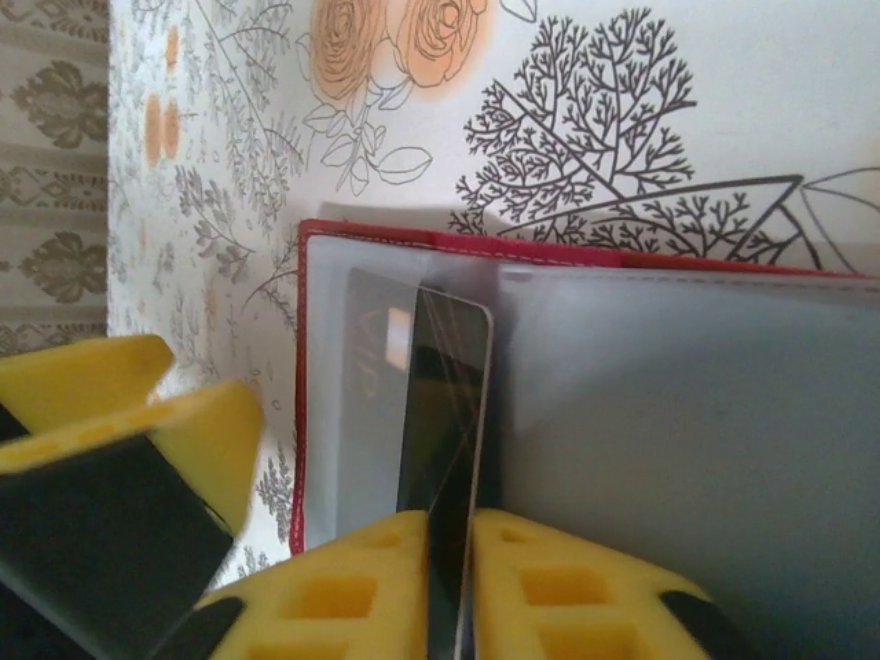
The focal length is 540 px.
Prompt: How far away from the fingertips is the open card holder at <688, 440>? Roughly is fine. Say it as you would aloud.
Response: Four centimetres.

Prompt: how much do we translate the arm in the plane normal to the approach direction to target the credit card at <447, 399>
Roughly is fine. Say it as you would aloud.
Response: Zero centimetres to the left, two centimetres up.

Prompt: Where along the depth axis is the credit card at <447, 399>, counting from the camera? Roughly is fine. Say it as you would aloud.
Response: Ten centimetres.

